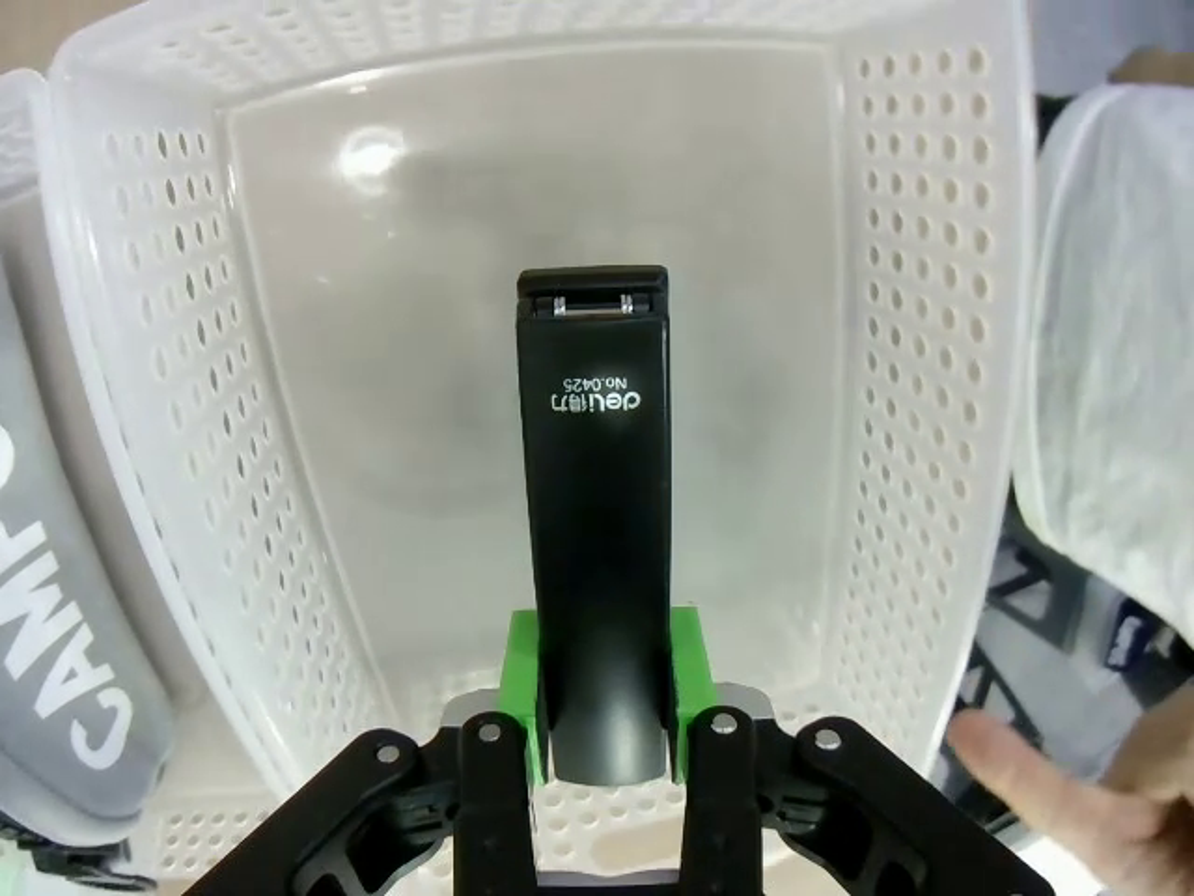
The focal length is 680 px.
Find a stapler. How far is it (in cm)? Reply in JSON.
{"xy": [599, 559], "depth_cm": 13.5}
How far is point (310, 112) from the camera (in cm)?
15.6
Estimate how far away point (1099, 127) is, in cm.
28.1
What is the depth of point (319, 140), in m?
0.160
